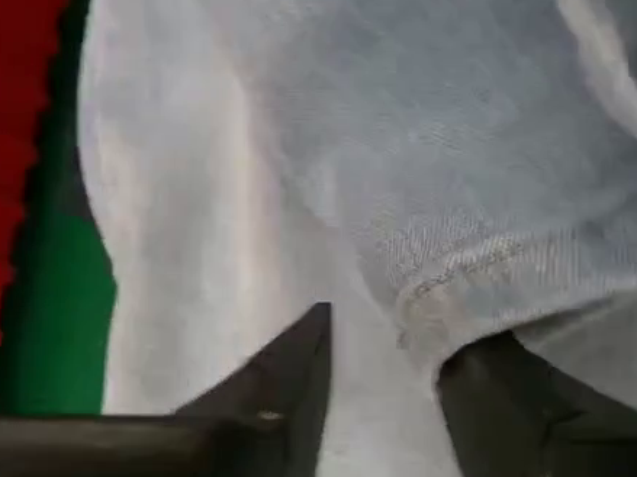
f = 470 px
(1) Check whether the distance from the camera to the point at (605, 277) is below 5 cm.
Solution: no
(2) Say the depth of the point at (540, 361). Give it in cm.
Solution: ~7.4 cm
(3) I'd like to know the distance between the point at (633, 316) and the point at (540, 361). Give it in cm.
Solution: ~4.8 cm
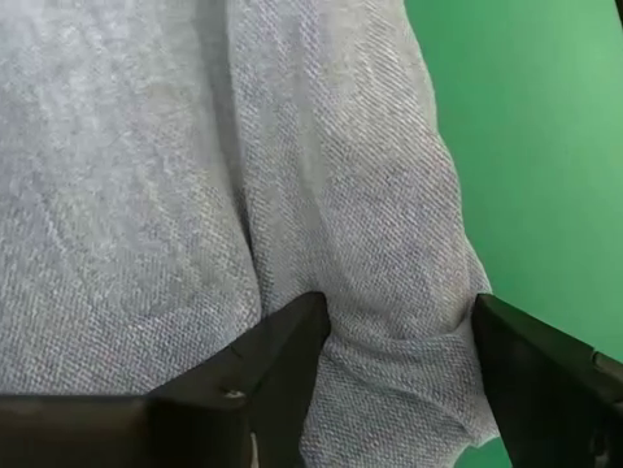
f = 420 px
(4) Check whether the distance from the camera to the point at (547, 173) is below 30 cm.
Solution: yes
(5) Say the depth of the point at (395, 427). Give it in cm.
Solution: ~10.2 cm
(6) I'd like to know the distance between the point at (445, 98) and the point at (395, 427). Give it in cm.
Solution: ~10.3 cm
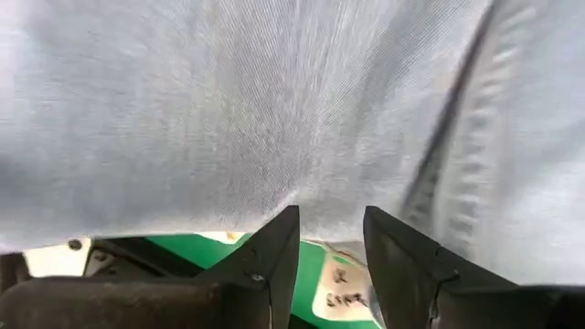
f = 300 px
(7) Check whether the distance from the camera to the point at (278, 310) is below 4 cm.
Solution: no
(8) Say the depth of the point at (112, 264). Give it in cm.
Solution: ~19.6 cm
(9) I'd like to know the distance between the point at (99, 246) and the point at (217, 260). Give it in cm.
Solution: ~7.9 cm
